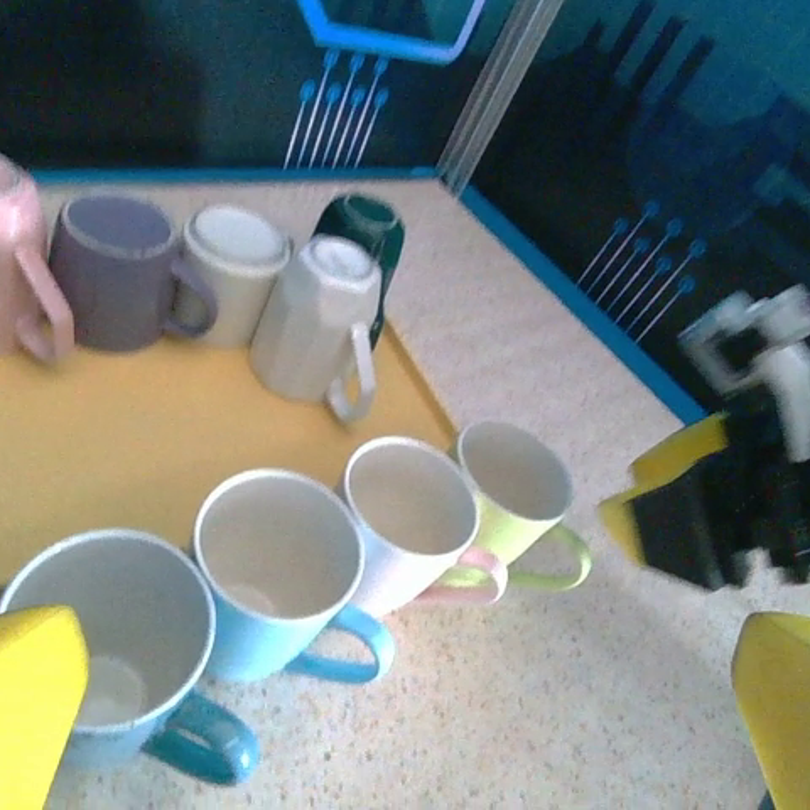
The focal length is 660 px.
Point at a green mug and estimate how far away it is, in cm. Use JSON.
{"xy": [520, 481], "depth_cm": 45.5}
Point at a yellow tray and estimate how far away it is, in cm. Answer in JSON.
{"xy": [17, 454], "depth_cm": 39.5}
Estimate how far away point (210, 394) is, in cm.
48.8
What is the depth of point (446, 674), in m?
0.415
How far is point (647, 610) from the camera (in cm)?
51.9
